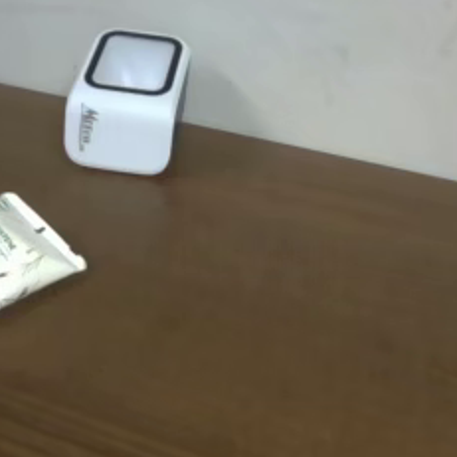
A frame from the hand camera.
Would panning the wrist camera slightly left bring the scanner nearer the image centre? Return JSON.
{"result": "yes"}
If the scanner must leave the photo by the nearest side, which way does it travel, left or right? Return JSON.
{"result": "left"}
